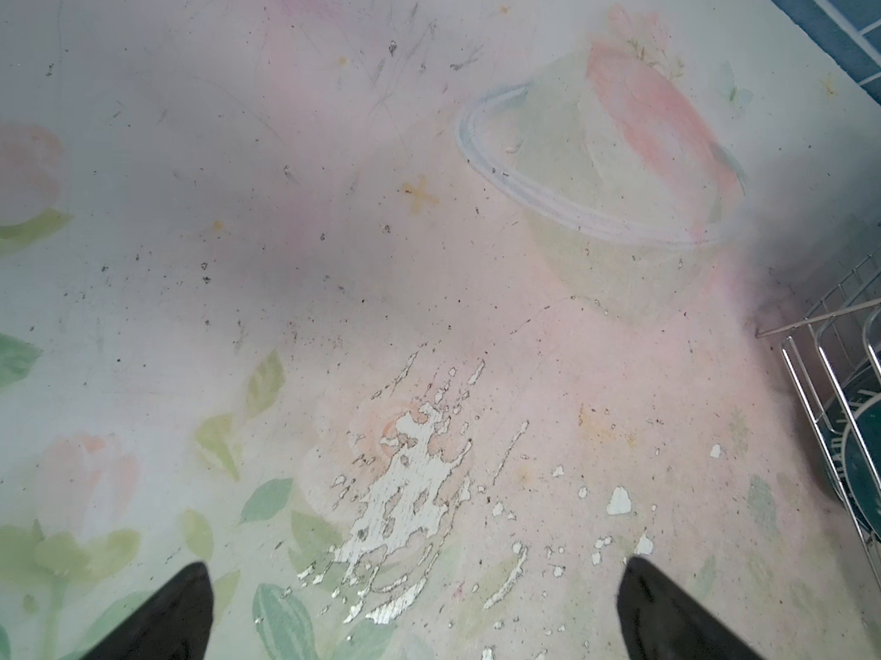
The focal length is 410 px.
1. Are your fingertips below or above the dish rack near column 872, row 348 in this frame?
below
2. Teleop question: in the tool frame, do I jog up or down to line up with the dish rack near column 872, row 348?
down
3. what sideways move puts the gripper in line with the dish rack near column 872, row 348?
30.8 centimetres to the right
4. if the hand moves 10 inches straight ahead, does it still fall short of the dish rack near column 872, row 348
nope
